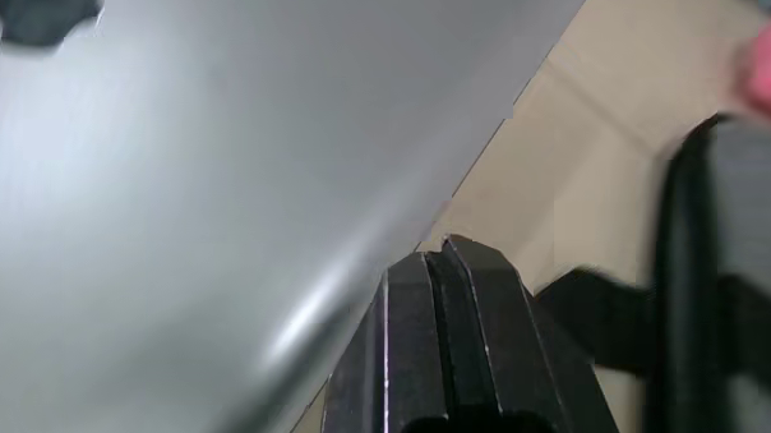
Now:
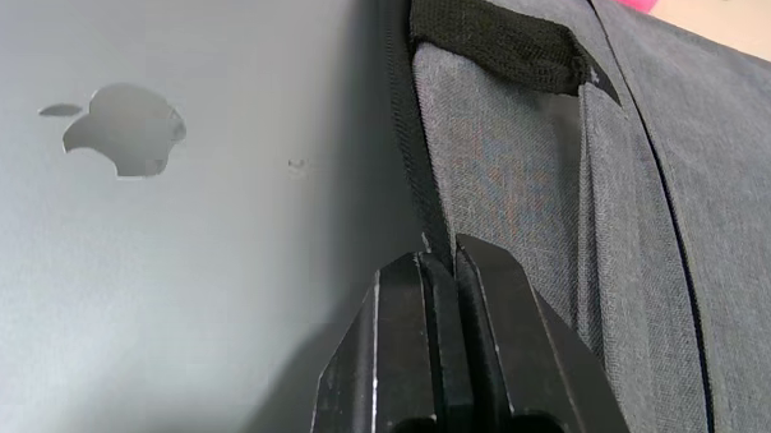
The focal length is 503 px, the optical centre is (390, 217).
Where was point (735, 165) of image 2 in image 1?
out of view
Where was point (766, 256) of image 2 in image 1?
out of view
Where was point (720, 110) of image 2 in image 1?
out of view
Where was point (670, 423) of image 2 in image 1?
out of view
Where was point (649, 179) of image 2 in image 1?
out of view
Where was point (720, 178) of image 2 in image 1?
out of view
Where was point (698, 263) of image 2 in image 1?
out of view
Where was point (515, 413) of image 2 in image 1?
on the gripper
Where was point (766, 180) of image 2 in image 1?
out of view
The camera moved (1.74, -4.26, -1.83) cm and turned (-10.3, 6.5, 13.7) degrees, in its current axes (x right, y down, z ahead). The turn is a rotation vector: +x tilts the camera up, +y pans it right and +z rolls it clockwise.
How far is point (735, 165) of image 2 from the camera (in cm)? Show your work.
Match in image 1: out of view, so can't triangulate
Depth by eye ≈ 17.1 cm
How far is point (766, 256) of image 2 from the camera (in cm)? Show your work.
Match in image 1: out of view, so can't triangulate
Depth by eye ≈ 14.6 cm
